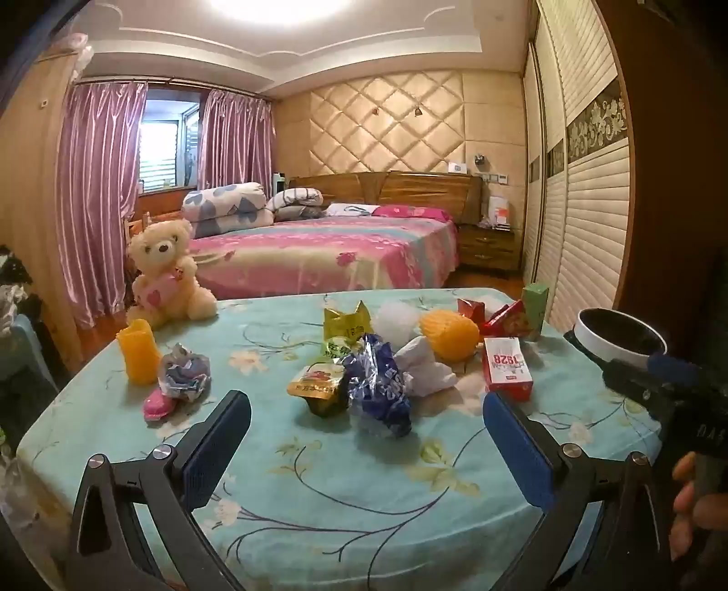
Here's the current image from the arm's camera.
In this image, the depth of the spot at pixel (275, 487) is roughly 7.0 inches.
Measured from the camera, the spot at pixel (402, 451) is 8.3 inches away.
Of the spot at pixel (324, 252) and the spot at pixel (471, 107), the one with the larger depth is the spot at pixel (471, 107).
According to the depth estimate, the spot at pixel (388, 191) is 95.2 inches from the camera.
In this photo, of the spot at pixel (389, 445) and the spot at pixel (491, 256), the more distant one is the spot at pixel (491, 256).
